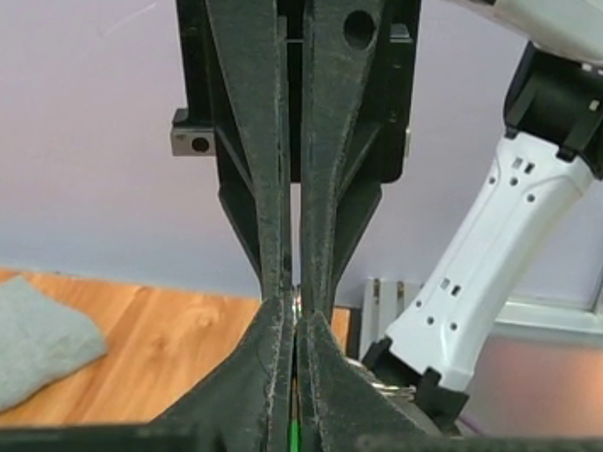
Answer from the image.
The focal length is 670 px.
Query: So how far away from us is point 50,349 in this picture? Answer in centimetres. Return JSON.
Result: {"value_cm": 68.0}
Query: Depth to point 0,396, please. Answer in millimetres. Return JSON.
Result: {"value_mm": 627}
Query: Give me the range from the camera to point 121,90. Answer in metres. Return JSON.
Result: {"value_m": 0.765}
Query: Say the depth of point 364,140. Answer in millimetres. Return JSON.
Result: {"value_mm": 194}
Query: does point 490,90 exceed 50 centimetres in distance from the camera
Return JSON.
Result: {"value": true}
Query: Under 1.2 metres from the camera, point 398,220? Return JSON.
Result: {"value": true}
